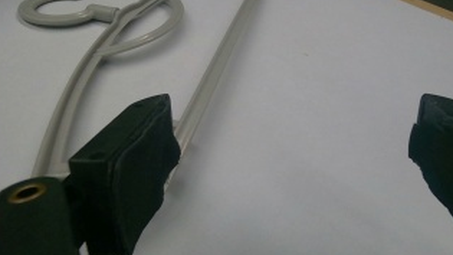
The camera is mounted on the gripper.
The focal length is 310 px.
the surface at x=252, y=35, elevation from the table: 0 centimetres.
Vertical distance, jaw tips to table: 7 centimetres.
